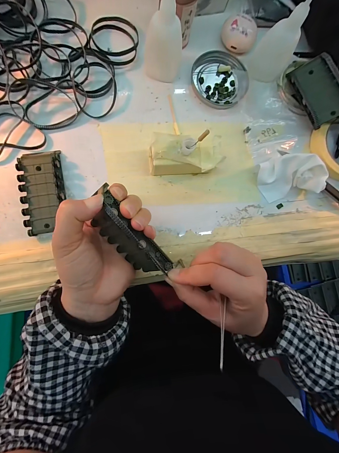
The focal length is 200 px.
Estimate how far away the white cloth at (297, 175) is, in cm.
25.9
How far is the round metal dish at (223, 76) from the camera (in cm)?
27.8
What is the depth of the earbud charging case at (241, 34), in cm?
27.7
